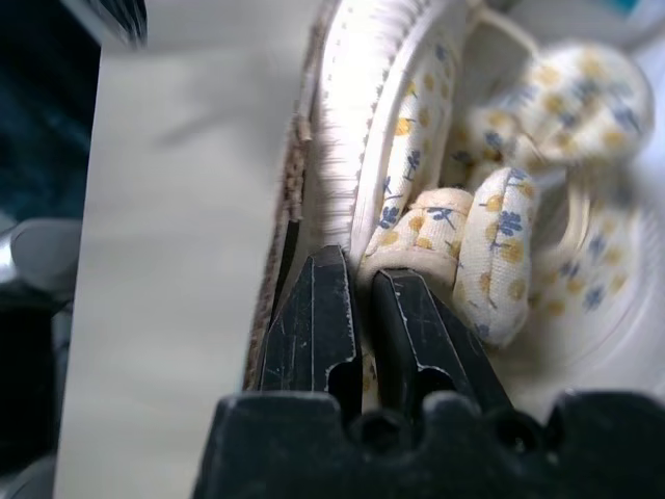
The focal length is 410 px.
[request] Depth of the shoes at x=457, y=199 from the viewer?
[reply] 4.1 inches
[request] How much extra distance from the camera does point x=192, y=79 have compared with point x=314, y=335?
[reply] 9.3 inches
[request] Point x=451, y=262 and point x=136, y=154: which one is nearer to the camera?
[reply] point x=451, y=262
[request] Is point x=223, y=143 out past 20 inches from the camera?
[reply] nope
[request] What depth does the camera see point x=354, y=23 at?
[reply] 4.4 inches
